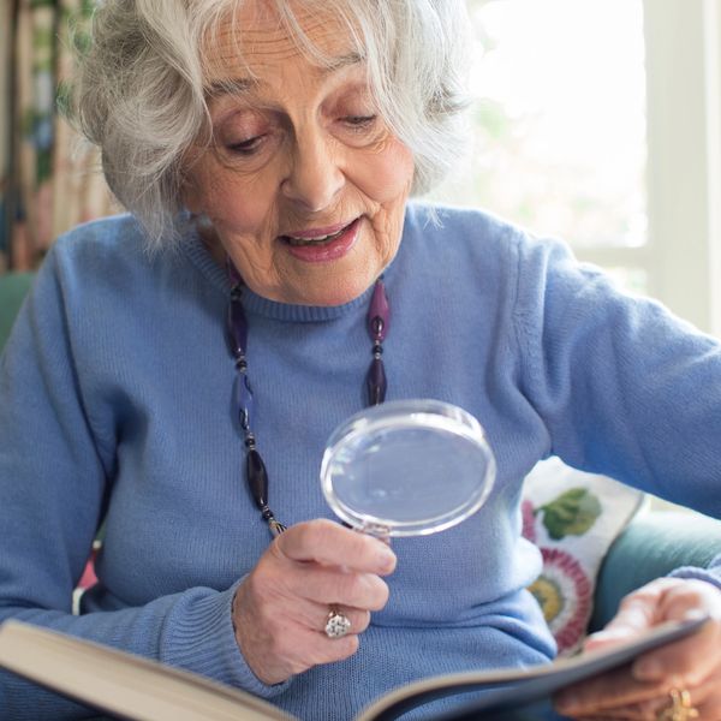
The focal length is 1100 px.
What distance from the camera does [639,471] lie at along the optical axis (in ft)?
4.47

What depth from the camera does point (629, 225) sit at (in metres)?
2.89

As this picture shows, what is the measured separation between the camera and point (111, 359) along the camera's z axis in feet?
4.64

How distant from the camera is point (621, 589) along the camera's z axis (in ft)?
5.41

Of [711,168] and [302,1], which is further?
[711,168]

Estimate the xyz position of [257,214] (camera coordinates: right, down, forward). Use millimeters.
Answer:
(-123, -174, 1313)

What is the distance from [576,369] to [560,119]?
1695mm

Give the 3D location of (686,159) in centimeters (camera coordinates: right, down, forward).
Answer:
(79, -49, 267)

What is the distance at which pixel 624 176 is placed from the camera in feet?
9.45

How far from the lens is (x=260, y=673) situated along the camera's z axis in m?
1.13

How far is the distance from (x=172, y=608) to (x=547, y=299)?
602 mm

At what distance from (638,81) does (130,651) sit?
6.99ft

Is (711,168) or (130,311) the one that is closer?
(130,311)

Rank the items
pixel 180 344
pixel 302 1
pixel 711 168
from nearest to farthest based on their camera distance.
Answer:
pixel 302 1, pixel 180 344, pixel 711 168

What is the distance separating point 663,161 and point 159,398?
1.73 meters

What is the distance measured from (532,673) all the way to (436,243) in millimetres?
821

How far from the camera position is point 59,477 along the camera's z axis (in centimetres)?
142

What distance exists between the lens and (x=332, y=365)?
1.39 m

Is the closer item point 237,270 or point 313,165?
point 313,165

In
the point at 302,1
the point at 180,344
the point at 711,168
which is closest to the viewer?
the point at 302,1

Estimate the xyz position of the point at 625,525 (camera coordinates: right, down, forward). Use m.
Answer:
(0.42, 0.26, 1.74)

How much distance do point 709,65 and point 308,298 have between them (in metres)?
1.68

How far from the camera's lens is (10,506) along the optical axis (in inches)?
54.2
